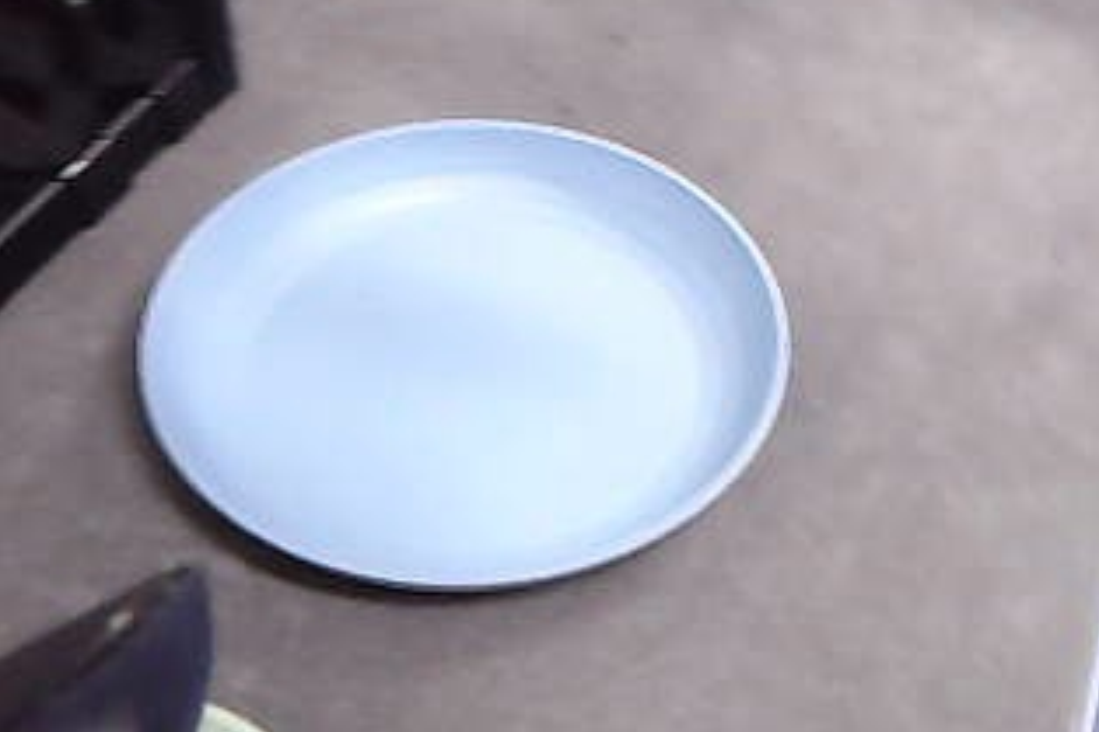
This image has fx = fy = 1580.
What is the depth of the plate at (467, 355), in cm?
49.3
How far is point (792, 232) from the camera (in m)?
0.59
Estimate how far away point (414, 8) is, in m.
0.66
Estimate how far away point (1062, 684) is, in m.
0.46
